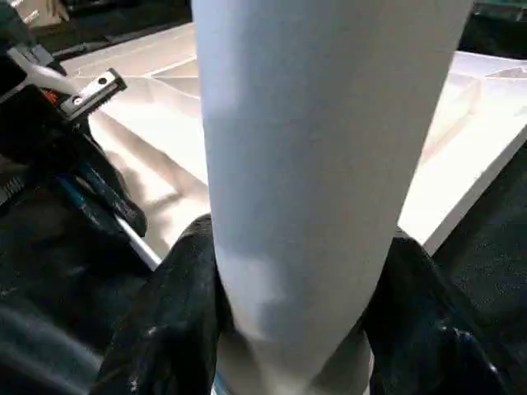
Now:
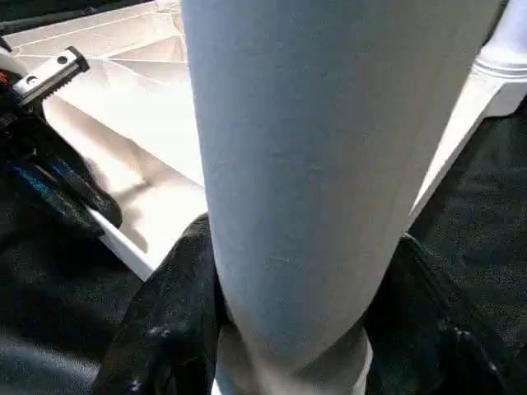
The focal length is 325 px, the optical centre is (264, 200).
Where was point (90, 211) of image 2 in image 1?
[118, 219]
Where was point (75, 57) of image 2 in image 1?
[114, 77]
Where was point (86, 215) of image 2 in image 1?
[114, 223]
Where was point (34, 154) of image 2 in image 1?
[75, 166]
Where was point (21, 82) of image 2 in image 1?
[67, 101]
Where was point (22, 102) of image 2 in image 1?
[67, 119]
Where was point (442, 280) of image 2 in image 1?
on the gripper
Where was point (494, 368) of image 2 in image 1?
on the gripper
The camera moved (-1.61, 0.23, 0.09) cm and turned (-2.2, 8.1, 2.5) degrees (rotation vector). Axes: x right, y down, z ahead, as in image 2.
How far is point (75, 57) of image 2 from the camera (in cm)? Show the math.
Same point in image 1: (114, 77)
Lens distortion: small
Corrected for the turn = (114, 77) rotated by (2.2, -8.1, -2.5) degrees = (45, 60)
Parallax in x = 45 − 75 = -30 px
Pixels from centre = 45 − 264 = -219 px
Depth = (focal length × move right − pixels from centre × move ahead) ÷ parallax = (325 × (-1.61) − (-219) × 0.09) ÷ (-30) = (-523.25 − (-19.71)) ÷ (-30) = -503.54 ÷ (-30) = 16.8 cm
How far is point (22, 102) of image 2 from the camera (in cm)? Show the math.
Same point in image 1: (67, 119)
Lens distortion: small
Corrected for the turn = (67, 119) rotated by (2.2, -8.1, -2.5) degrees = (-9, 107)
Parallax in x = -9 − 22 = -31 px
Pixels from centre = -9 − 264 = -273 px
Depth = (focal length × move right − pixels from centre × move ahead) ÷ parallax = (325 × (-1.61) − (-273) × 0.09) ÷ (-31) = (-523.25 − (-24.57)) ÷ (-31) = -498.68 ÷ (-31) = 16.1 cm
